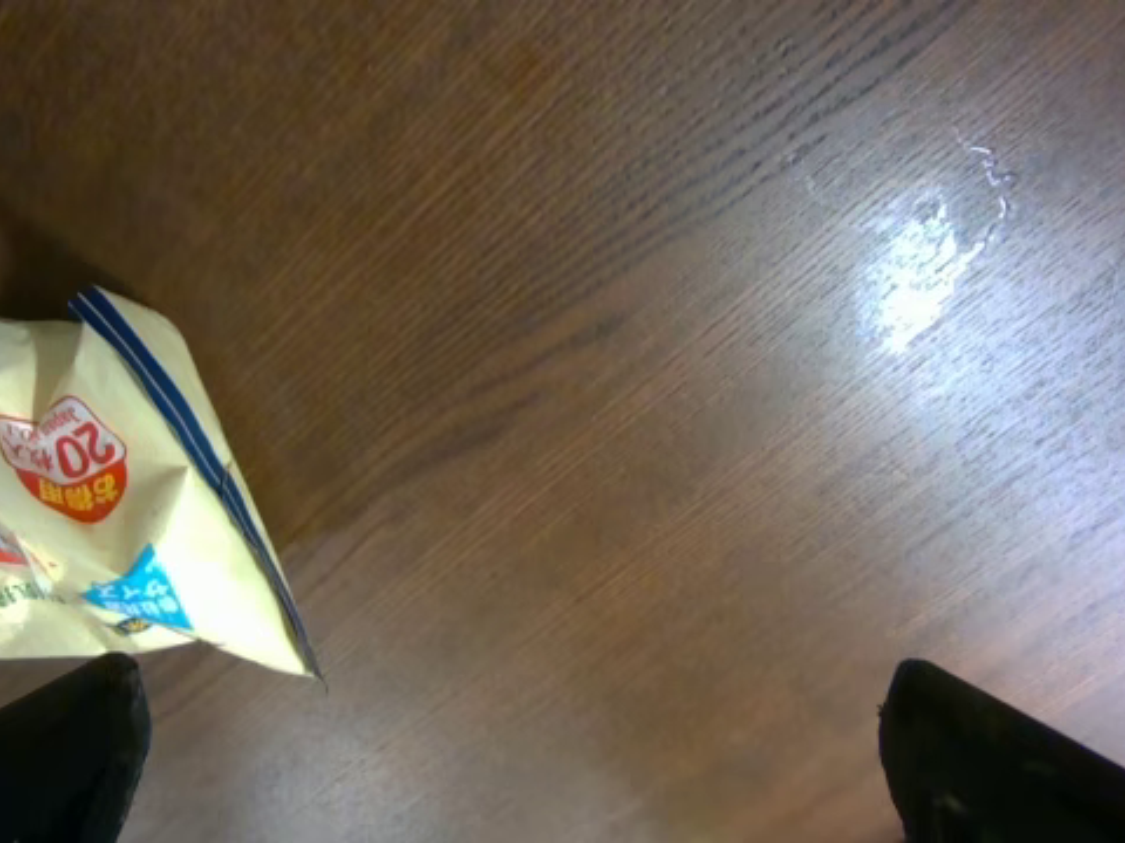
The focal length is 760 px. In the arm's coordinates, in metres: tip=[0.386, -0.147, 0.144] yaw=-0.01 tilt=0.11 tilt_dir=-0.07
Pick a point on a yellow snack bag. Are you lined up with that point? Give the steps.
Yellow snack bag: pixel (15, 513)
Going straight down, the gripper lands at: (461, 326)
Offset right in the picture ≈ -0.115 m
Offset up in the picture ≈ -0.030 m
Picture right, in the arm's axes = (cos(yaw), sin(yaw)) = (cos(-0.01), sin(-0.01)) = (1.000, -0.010)
Picture up, in the arm's axes = (-sin(yaw), cos(yaw)) = (0.010, 1.000)
Move = offset right · picture right + offset up · picture up = -0.115 · (1.000, -0.010) + (-0.030) · (0.010, 1.000) = (-0.115, -0.029) m
Target = tip + move = (0.386, -0.147) + (-0.115, -0.029) = (0.271, -0.176) m
Distance to move = √((-0.115)² + (-0.029)²) = 0.119 m
Lined up (within 0.02 m)? 0.119 ≥ 0.02, so no
